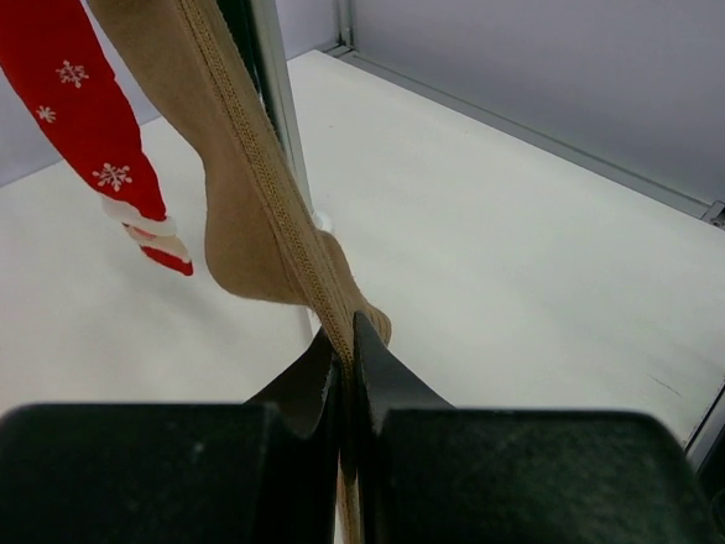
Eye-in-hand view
[INFO] the point at (17, 396)-the point at (376, 348) closer to camera: The point at (376, 348).
[INFO] depth at the point at (510, 213): 0.51m.
[INFO] farther from camera (the point at (531, 197) vs the point at (24, 402)): The point at (531, 197).
[INFO] farther item, the point at (27, 380) vs the point at (558, 215): The point at (558, 215).
